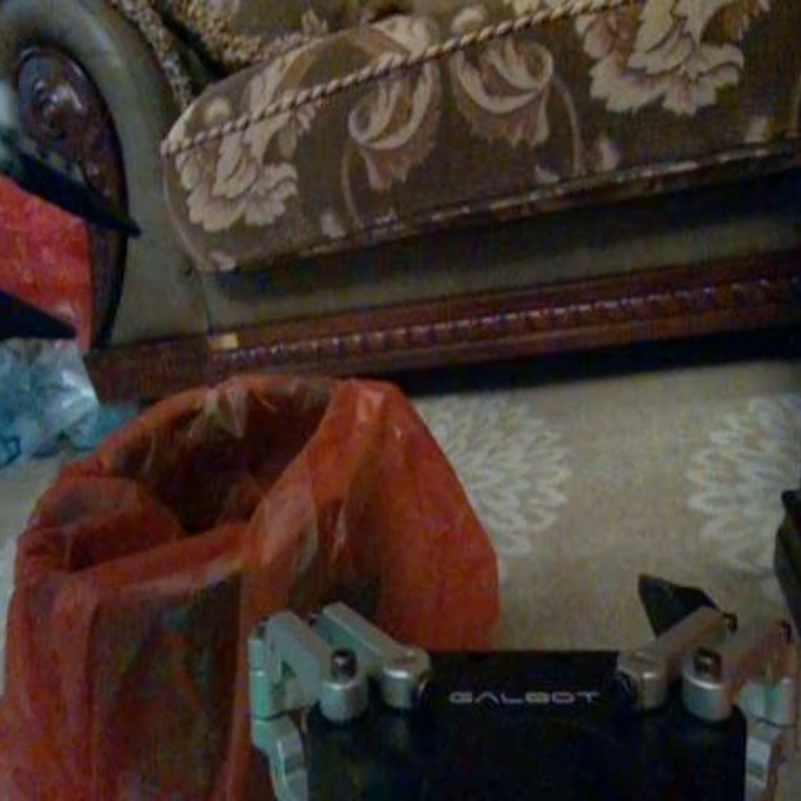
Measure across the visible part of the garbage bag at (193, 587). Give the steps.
Real size ≈ 30.2 cm
Edge pixels: (14, 587), (496, 587)
Size in pixels = 496 - 14 = 482 px
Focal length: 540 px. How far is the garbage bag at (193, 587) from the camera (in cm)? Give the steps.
Depth = focal length × real size / size in pixels = 540 × 30.2 / 482 = 33.8 cm
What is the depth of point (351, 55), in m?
0.758
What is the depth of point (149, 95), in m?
0.861
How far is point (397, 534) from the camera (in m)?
0.357
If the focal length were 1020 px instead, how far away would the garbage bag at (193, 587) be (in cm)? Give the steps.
Depth = focal length × real size / size in pixels = 1020 × 30.2 / 482 = 63.9 cm
